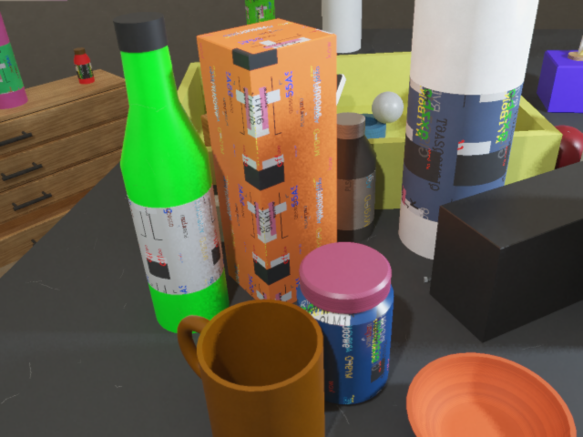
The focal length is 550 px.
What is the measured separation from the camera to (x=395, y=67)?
782 millimetres

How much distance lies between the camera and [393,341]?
1.349 feet

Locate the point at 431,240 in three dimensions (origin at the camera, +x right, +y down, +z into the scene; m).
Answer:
(0.123, 0.020, 0.485)

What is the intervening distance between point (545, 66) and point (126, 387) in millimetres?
709

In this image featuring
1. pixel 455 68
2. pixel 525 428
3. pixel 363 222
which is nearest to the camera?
pixel 525 428

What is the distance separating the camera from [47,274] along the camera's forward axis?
19.73 inches

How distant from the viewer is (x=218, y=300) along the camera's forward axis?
1.405 feet

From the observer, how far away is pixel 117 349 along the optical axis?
0.418 metres

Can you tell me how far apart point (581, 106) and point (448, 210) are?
0.473 meters

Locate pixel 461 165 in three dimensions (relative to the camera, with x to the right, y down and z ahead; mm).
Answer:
(136, -43, 438)

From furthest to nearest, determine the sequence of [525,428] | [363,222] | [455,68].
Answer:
1. [363,222]
2. [455,68]
3. [525,428]

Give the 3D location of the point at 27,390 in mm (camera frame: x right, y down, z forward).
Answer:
(-186, 121, 388)

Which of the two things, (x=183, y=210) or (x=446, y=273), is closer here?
(x=183, y=210)

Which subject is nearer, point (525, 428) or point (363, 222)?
point (525, 428)

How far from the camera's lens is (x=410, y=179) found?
1.563 ft

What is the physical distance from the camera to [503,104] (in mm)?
415

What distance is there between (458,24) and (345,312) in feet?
0.719

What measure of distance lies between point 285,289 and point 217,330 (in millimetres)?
119

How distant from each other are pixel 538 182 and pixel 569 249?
6.1cm

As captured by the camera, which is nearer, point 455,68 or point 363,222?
point 455,68

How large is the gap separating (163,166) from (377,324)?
16.7 centimetres

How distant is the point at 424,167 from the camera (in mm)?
455

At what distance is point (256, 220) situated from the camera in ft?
1.319
